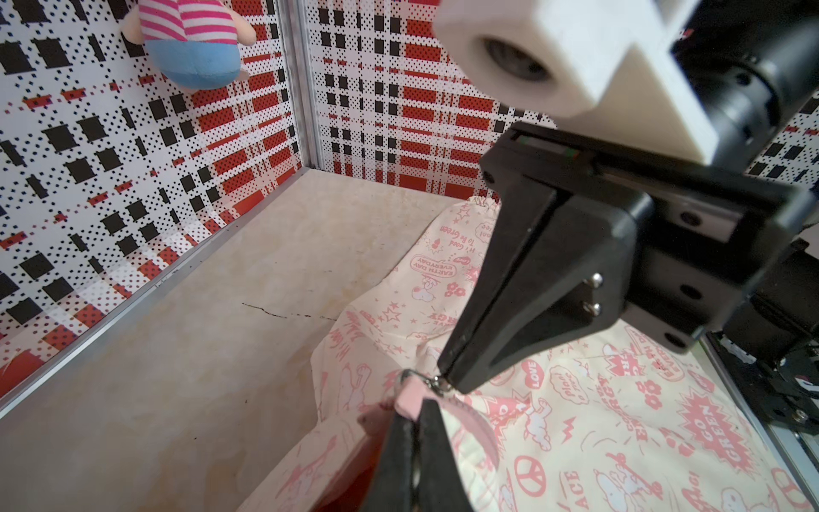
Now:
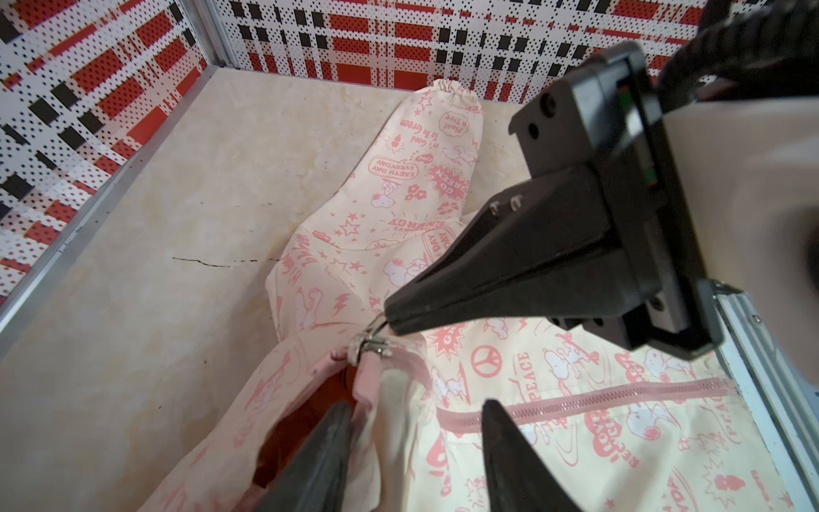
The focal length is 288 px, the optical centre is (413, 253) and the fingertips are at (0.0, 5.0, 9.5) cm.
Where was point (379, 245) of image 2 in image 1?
[419, 336]
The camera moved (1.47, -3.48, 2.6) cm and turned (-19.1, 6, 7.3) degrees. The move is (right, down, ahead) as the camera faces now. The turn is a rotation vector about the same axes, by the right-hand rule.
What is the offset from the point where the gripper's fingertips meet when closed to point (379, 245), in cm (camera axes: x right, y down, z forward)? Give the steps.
Match in image 1: (419, 336)
Lens distortion: small, but non-square pixels can throw off triangulation
Depth by eye ≈ 33.5 cm
Right of the camera = (x - centre x) · depth / focal length = (379 - 413) · 33.5 / 288 = -4.0 cm
Down from the camera = (y - centre y) · depth / focal length = (245 - 253) · 33.5 / 288 = -0.9 cm
Offset = (right, down, depth) - fingertips = (-4.0, -0.9, 33.5) - (0.0, 5.0, 9.5) = (-4.0, -5.9, 24.0) cm
Would the fingertips close on that exact spot? no
